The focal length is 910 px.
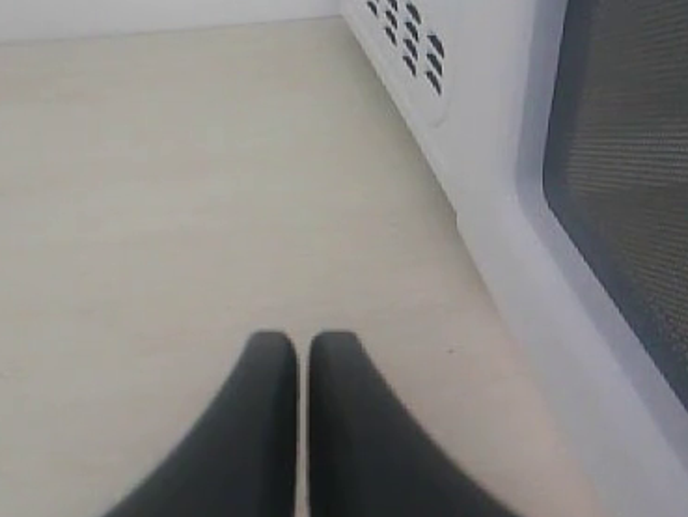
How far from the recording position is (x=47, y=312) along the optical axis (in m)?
0.41

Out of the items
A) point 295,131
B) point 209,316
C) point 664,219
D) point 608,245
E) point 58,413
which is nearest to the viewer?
point 664,219

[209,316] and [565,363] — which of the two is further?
[209,316]

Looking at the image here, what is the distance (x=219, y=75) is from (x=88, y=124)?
97 mm

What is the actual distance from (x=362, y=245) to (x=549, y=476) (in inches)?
6.01

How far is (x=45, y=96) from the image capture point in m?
0.57

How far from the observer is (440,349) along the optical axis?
395mm

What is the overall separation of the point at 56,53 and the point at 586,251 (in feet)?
1.41

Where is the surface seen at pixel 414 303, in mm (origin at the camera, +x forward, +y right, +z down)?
(419, 32, 20)

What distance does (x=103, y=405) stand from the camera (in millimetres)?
367

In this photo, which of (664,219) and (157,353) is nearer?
(664,219)

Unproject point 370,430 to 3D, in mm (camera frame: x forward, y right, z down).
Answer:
(90, 2, 16)

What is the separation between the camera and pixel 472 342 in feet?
1.31

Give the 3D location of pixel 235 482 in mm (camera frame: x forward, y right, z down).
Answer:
(79, -9, 19)

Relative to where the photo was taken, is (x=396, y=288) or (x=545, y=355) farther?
(x=396, y=288)

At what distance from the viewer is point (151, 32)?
25.61 inches

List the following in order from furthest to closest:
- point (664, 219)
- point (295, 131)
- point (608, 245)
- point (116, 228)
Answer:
point (295, 131) > point (116, 228) > point (608, 245) > point (664, 219)

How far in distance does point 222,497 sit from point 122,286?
361 millimetres

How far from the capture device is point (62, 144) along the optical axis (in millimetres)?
526

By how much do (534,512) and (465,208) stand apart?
158 millimetres

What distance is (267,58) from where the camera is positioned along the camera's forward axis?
61.9 cm

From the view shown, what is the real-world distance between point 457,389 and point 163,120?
27.0cm

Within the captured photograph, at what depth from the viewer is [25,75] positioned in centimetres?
59.9
